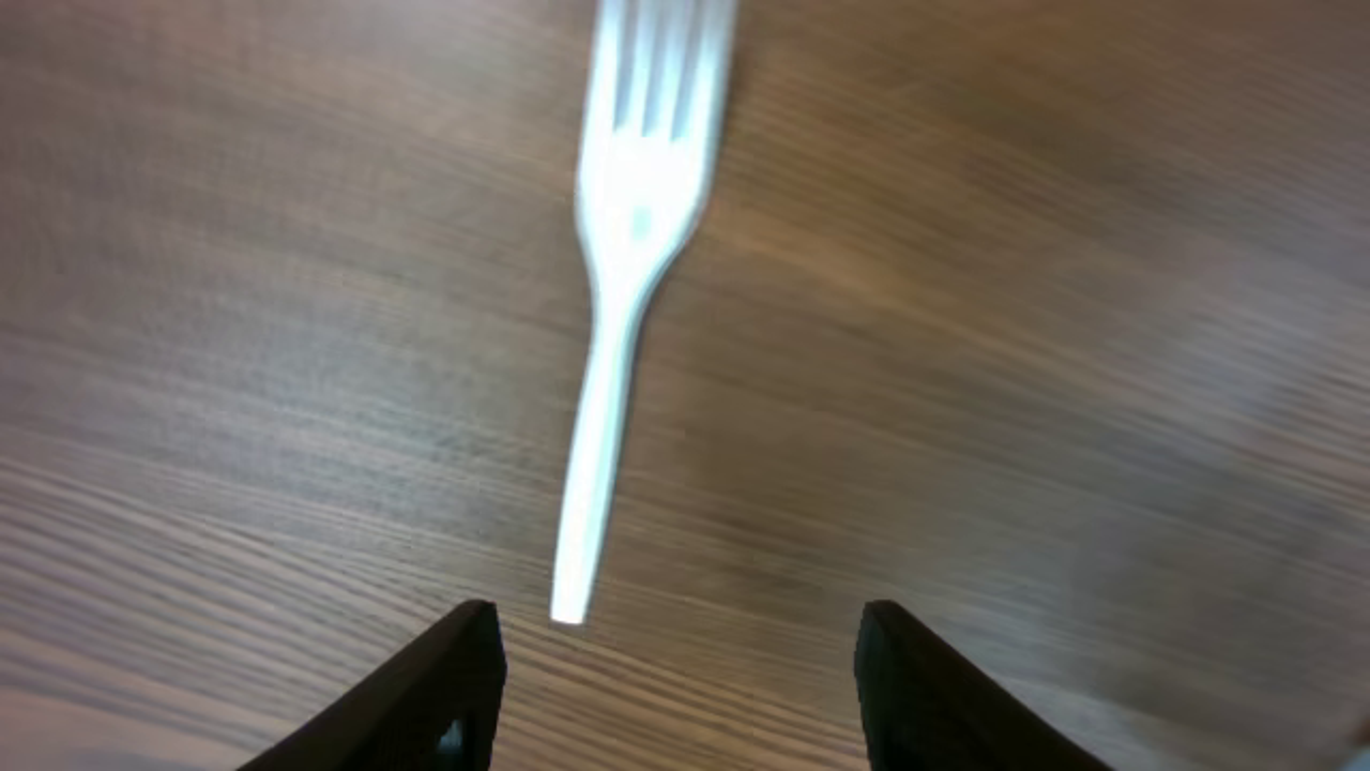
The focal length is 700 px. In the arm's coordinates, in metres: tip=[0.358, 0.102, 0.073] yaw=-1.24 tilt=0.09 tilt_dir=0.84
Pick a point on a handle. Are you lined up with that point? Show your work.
Handle: pixel (596, 437)
Going straight down, the gripper lands at: (697, 394)
Error right in the image ≈ -0.025 m
Error up in the image ≈ -0.011 m
Image right, in the arm's axes = (cos(yaw), sin(yaw)) = (cos(-1.24), sin(-1.24)) = (0.325, -0.946)
Image up, in the arm's axes = (-sin(yaw), cos(yaw)) = (0.946, 0.325)
Move = error right × image right + error up × image up = -0.025 × (0.325, -0.946) + (-0.011) × (0.946, 0.325) = (-0.019, 0.020) m
New position = tip + move = (0.358, 0.102) + (-0.019, 0.020) = (0.339, 0.122) m
Length of the move = √((-0.019)² + 0.020²) = 0.028 m
Lined up (within 0.02 m)? 0.028 ≥ 0.02, so no
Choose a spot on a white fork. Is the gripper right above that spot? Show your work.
White fork: pixel (664, 39)
Going straight down, the gripper lands at: (697, 394)
Error right in the image ≈ -0.008 m
Error up in the image ≈ 0.080 m
Image right, in the arm's axes = (cos(yaw), sin(yaw)) = (cos(-1.24), sin(-1.24)) = (0.325, -0.946)
Image up, in the arm's axes = (-sin(yaw), cos(yaw)) = (0.946, 0.325)
Move = error right × image right + error up × image up = -0.008 × (0.325, -0.946) + 0.080 × (0.946, 0.325) = (0.073, 0.034) m
New position = tip + move = (0.358, 0.102) + (0.073, 0.034) = (0.431, 0.136) m
Length of the move = √(0.073² + 0.034²) = 0.081 m
Lined up (within 0.02 m)? 0.081 ≥ 0.02, so no
